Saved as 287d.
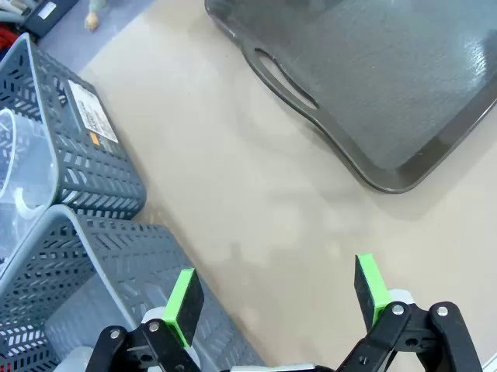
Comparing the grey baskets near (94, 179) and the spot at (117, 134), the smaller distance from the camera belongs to the grey baskets near (94, 179).
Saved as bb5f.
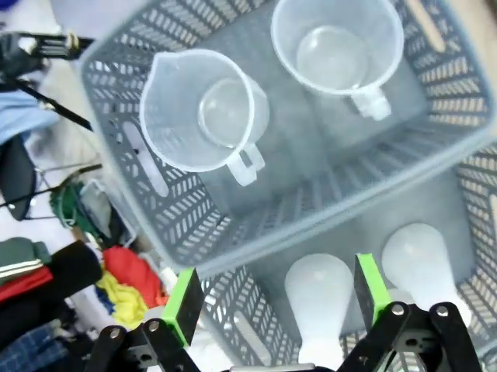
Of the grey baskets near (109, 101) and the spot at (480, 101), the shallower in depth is the spot at (480, 101).
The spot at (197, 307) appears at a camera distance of 0.131 meters.
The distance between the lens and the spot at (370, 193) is 0.184 meters.
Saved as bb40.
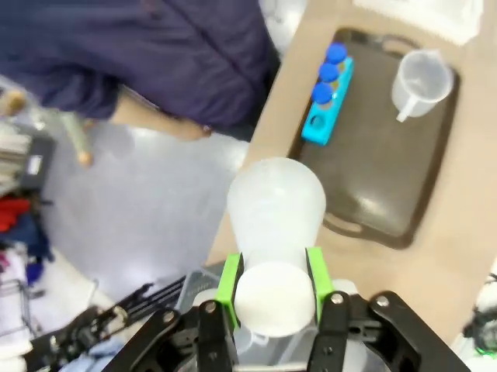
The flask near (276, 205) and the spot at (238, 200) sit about 0.031 meters from each other.
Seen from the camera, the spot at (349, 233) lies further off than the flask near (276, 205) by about 0.319 meters.
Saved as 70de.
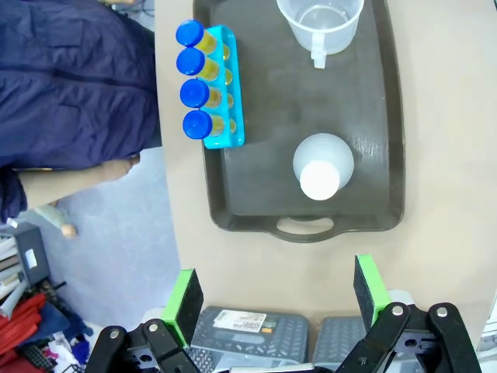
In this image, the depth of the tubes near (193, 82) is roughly 0.303 meters.
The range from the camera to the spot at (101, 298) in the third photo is 1.939 meters.
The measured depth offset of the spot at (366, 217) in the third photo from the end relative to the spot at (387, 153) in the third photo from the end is 0.067 meters.
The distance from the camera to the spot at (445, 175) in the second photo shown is 0.275 meters.
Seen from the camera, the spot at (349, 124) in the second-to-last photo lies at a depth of 0.521 meters.
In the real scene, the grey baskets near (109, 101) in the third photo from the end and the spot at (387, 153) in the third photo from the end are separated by 0.271 meters, point to point.
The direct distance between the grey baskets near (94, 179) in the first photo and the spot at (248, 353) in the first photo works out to 0.200 meters.
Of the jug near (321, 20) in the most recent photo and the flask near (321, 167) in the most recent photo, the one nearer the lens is the flask.
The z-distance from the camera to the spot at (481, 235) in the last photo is 0.345 meters.
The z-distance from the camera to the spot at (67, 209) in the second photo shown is 1.298 meters.
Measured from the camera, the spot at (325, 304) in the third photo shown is 0.097 meters away.
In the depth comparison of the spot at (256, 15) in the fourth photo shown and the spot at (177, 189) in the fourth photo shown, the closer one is the spot at (256, 15) in the fourth photo shown.
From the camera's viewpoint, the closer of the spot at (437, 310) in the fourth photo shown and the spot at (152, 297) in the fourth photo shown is the spot at (437, 310) in the fourth photo shown.
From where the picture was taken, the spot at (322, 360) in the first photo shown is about 0.224 meters away.
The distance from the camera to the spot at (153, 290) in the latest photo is 1.759 meters.
